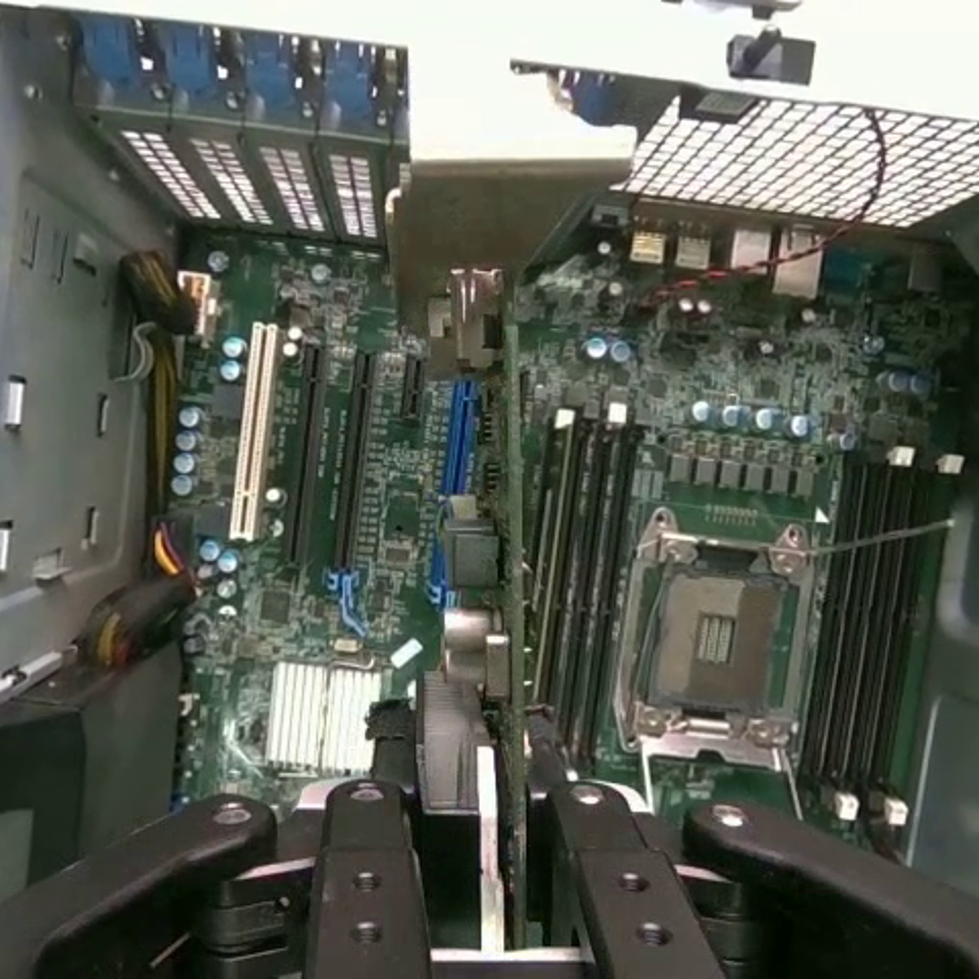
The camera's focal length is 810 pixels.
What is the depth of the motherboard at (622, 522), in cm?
33.5
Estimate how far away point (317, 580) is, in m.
0.329
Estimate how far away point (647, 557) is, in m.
0.330
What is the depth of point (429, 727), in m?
0.133
